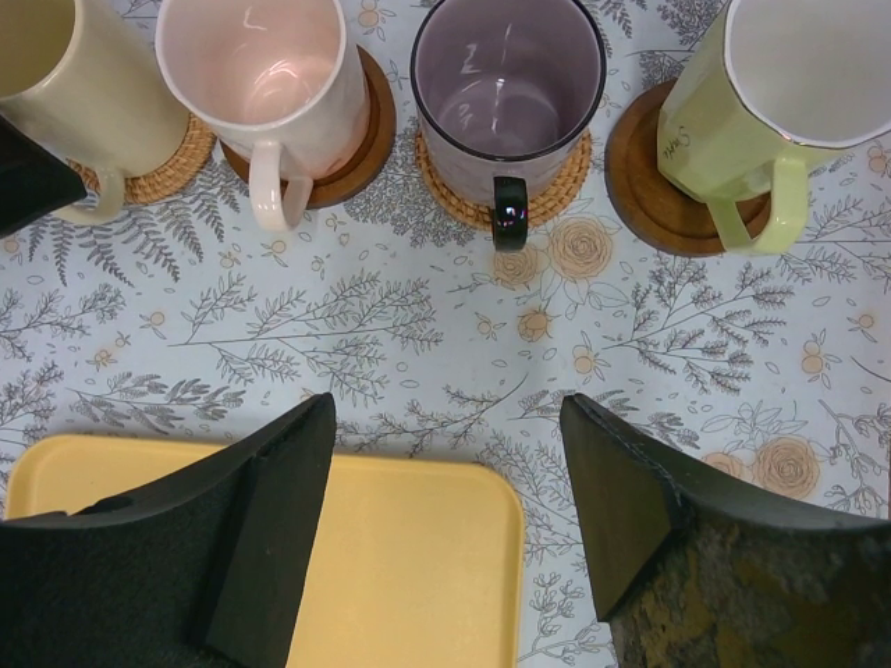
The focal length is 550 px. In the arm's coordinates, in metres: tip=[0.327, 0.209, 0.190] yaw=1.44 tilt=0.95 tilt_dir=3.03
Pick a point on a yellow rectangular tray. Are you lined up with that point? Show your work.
Yellow rectangular tray: at (415, 564)
Where the gripper would land if lowered vertically: (461, 393)
Gap right in the picture ≈ -0.028 m
Gap up in the picture ≈ -0.102 m
Picture right, in the arm's axes = (cos(yaw), sin(yaw)) = (cos(1.44), sin(1.44)) = (0.130, 0.991)
Picture up, in the arm's axes = (-sin(yaw), cos(yaw)) = (-0.991, 0.130)
Move = gap right × picture right + gap up × picture up = -0.028 × (0.130, 0.991) + (-0.102) × (-0.991, 0.130) = (0.097, -0.041) m
New position = tip + move = (0.327, 0.209) + (0.097, -0.041) = (0.424, 0.168) m
Length of the move = √(0.097² + (-0.041)²) = 0.105 m
Lined up (within 0.02 m)? 0.105 ≥ 0.02, so no
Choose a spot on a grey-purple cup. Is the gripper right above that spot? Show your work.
Grey-purple cup: at (508, 73)
Where the gripper would land if lowered vertically: (461, 393)
Gap right in the picture ≈ 0.028 m
Gap up in the picture ≈ 0.184 m
Picture right, in the arm's axes = (cos(yaw), sin(yaw)) = (cos(1.44), sin(1.44)) = (0.130, 0.991)
Picture up, in the arm's axes = (-sin(yaw), cos(yaw)) = (-0.991, 0.130)
Move = gap right × picture right + gap up × picture up = 0.028 × (0.130, 0.991) + 0.184 × (-0.991, 0.130) = (-0.179, 0.052) m
New position = tip + move = (0.327, 0.209) + (-0.179, 0.052) = (0.148, 0.261) m
Length of the move = √((-0.179)² + 0.052²) = 0.186 m
Lined up (within 0.02 m)? 0.186 ≥ 0.02, so no
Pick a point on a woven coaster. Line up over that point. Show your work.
Woven coaster: at (169, 180)
Where the gripper would land if lowered vertically: (461, 393)
Gap right in the picture ≈ -0.182 m
Gap up in the picture ≈ 0.132 m
Picture right, in the arm's axes = (cos(yaw), sin(yaw)) = (cos(1.44), sin(1.44)) = (0.130, 0.991)
Picture up, in the arm's axes = (-sin(yaw), cos(yaw)) = (-0.991, 0.130)
Move = gap right × picture right + gap up × picture up = -0.182 × (0.130, 0.991) + 0.132 × (-0.991, 0.130) = (-0.154, -0.163) m
New position = tip + move = (0.327, 0.209) + (-0.154, -0.163) = (0.173, 0.046) m
Length of the move = √((-0.154)² + (-0.163)²) = 0.224 m
Lined up to begin with (within 0.02 m)? 0.224 ≥ 0.02, so no
